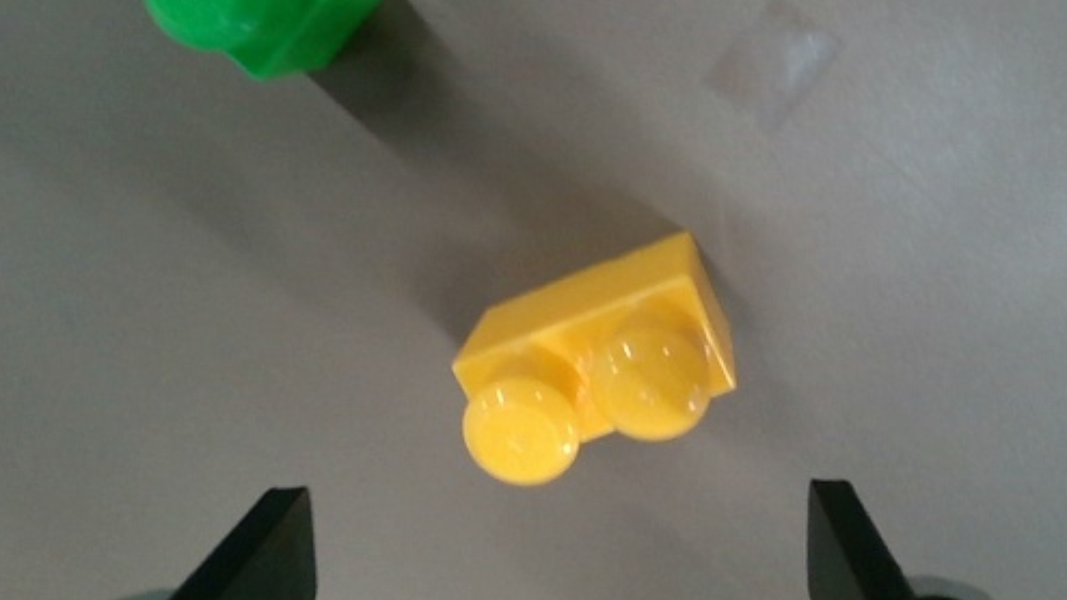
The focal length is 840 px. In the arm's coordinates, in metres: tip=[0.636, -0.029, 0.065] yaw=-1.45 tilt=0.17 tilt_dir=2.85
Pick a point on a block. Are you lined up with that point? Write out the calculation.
Block: pixel (618, 346)
Spot straight below the gripper: (581, 425)
Gap right in the picture ≈ 0.009 m
Gap up in the picture ≈ 0.017 m
Picture right, in the arm's axes = (cos(yaw), sin(yaw)) = (cos(-1.45), sin(-1.45)) = (0.121, -0.993)
Picture up, in the arm's axes = (-sin(yaw), cos(yaw)) = (0.993, 0.121)
Move = gap right × picture right + gap up × picture up = 0.009 × (0.121, -0.993) + 0.017 × (0.993, 0.121) = (0.018, -0.007) m
New position = tip + move = (0.636, -0.029) + (0.018, -0.007) = (0.654, -0.036) m
Distance to move = √(0.018² + (-0.007)²) = 0.019 m
Lined up (within 0.02 m)? 0.019 < 0.02, so yes
